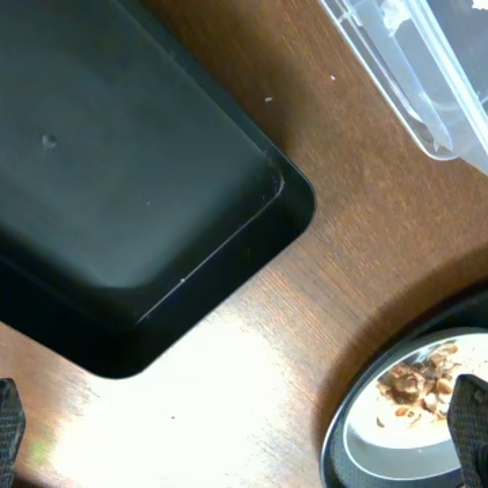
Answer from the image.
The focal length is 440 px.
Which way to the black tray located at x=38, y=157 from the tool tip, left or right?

left

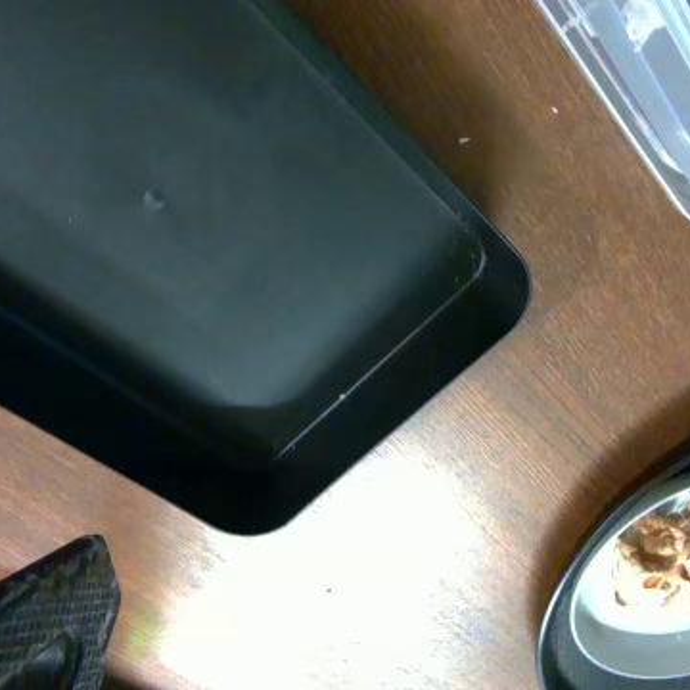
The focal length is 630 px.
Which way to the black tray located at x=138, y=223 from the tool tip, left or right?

left

